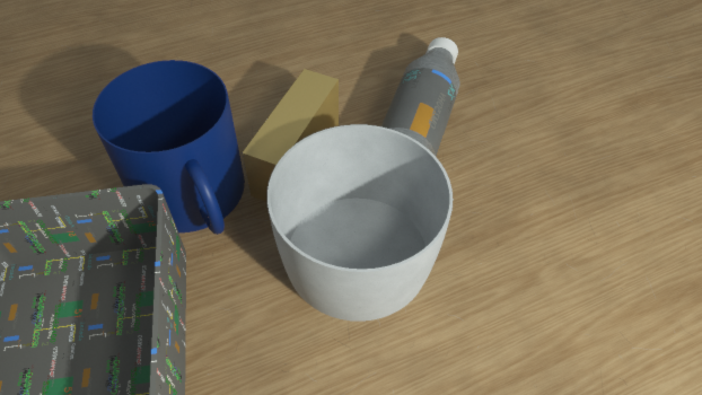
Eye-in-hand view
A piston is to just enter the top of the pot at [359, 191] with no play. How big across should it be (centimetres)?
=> 12.4
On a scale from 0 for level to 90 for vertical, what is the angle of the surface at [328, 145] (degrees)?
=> 89
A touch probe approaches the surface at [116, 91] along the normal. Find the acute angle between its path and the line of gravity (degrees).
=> 90
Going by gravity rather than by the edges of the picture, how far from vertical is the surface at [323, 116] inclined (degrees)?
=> 0
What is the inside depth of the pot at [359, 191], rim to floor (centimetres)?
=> 8.2
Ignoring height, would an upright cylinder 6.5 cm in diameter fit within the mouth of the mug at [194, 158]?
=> yes
